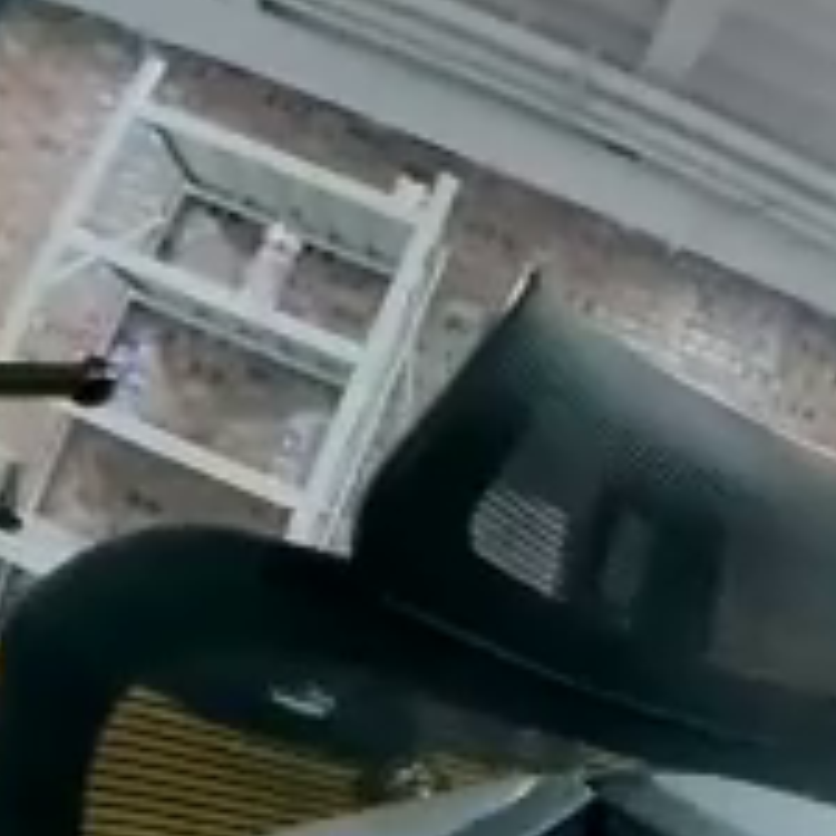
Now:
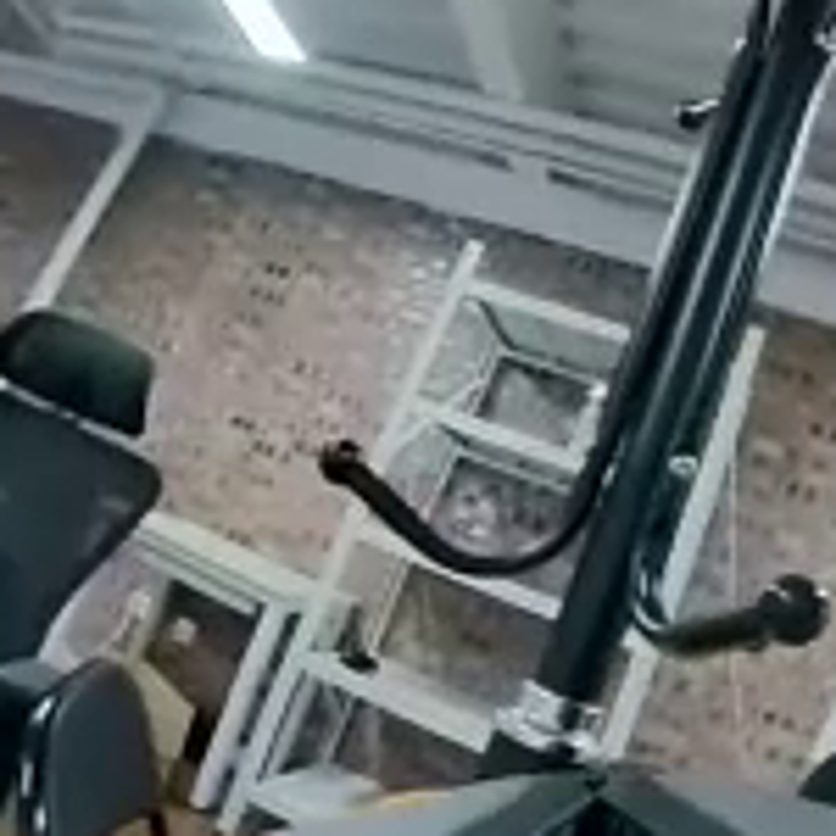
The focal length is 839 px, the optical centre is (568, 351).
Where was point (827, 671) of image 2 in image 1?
hidden
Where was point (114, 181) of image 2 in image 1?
out of view
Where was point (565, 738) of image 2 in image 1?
out of view
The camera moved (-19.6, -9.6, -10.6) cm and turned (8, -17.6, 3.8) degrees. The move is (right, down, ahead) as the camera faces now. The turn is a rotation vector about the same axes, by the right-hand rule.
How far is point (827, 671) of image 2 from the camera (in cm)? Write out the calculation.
Same point in image 1: hidden, so can't triangulate
Depth ≈ 275.4 cm
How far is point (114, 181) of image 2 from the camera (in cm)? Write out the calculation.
Same point in image 1: out of view, so can't triangulate
Depth ≈ 376.3 cm
